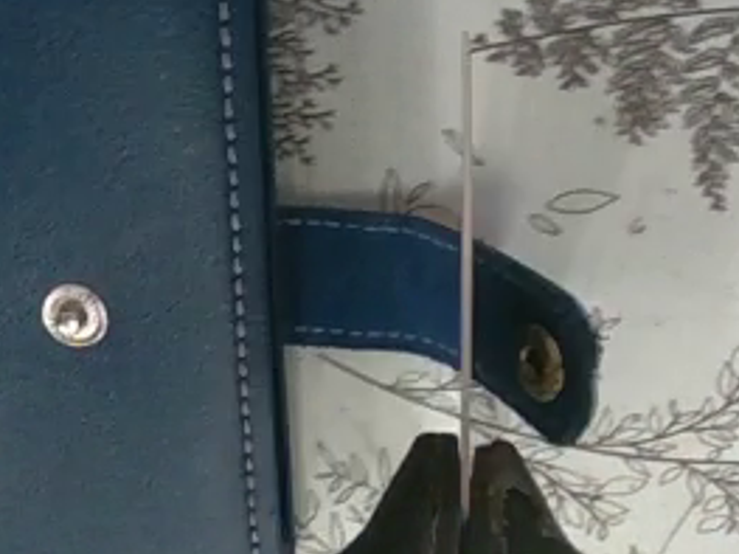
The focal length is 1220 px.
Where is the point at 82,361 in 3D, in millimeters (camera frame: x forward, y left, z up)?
(169, 39, -12)

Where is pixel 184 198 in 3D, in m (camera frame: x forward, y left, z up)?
(0.158, 0.023, 0.010)

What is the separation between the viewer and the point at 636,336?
17.4cm

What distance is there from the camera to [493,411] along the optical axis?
18.1 centimetres

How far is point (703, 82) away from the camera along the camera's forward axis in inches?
6.24

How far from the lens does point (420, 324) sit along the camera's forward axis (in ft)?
0.556

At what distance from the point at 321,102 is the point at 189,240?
0.026 m

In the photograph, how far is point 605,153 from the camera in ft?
0.538

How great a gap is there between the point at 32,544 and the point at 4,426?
0.78 inches

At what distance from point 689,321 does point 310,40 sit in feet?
0.217

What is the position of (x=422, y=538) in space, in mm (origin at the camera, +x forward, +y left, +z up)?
(106, -5, -23)

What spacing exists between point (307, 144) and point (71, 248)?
0.112ft

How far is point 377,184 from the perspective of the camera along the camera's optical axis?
17.0cm

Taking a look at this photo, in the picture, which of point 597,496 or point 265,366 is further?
point 597,496

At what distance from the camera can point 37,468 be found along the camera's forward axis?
0.178 m

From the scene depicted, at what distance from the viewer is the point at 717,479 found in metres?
0.181

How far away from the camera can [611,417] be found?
0.180m

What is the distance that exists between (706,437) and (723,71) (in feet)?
0.182
